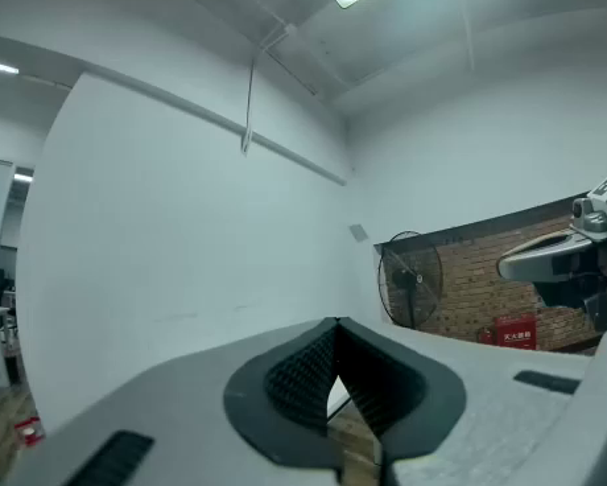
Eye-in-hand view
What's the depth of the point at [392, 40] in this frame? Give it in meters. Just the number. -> 1.302
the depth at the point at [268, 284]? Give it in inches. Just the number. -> 48.5
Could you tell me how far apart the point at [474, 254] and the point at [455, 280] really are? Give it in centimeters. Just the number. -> 31.3
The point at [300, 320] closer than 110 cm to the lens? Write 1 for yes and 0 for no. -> 0
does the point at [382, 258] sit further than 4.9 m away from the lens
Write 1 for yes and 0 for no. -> 0
